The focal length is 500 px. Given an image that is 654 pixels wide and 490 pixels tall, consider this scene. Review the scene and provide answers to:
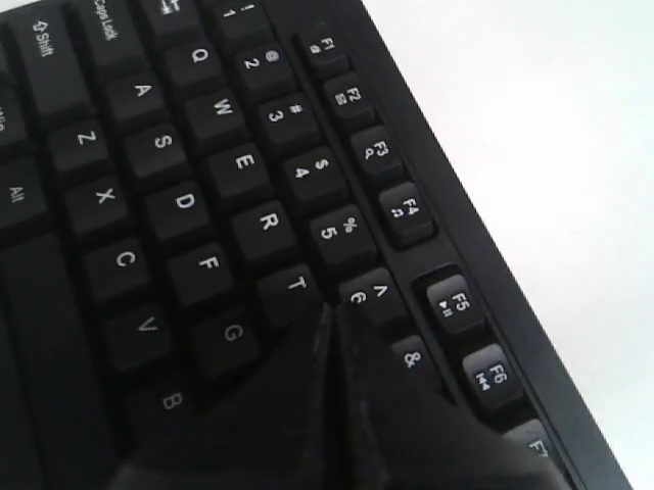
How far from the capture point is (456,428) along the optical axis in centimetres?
6.5

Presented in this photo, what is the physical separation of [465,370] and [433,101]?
96 mm

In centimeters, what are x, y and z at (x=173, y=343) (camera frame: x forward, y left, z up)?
(12.8, 3.9, -3.0)

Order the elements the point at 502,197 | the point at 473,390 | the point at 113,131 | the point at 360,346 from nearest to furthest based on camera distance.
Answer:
1. the point at 360,346
2. the point at 473,390
3. the point at 113,131
4. the point at 502,197

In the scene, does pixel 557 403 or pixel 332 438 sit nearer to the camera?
pixel 332 438

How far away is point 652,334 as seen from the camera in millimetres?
157

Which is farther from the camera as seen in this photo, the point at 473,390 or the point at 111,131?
the point at 111,131

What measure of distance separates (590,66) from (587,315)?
0.093m

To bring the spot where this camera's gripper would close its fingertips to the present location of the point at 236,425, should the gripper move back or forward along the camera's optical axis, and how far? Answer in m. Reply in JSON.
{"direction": "back", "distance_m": 0.054}

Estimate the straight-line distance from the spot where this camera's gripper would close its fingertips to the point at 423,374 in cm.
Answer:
2.4

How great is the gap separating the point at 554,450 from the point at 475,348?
0.095ft

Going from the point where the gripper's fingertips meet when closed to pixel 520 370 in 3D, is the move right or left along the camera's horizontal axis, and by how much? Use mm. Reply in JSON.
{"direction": "right", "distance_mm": 49}

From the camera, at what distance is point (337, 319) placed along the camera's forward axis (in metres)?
0.105

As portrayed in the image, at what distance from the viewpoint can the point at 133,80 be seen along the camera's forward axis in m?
0.152

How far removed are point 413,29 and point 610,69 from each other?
0.243 ft

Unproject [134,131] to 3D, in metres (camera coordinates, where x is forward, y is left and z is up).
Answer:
(0.148, 0.056, 0.027)

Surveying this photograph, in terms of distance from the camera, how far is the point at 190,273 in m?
0.134

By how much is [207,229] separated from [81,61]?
68 millimetres

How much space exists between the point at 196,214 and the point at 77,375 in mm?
49

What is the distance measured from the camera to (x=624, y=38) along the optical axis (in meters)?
0.192

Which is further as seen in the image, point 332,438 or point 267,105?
point 267,105

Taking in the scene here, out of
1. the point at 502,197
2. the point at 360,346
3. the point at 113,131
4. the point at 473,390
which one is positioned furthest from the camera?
the point at 502,197

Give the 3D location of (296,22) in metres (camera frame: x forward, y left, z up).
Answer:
(0.163, 0.009, 0.065)

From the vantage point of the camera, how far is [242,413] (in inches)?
2.72

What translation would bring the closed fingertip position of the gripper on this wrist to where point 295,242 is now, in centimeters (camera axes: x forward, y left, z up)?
(1.8, 1.0, 2.9)

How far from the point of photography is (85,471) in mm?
119

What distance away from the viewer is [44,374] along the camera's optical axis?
0.413 feet
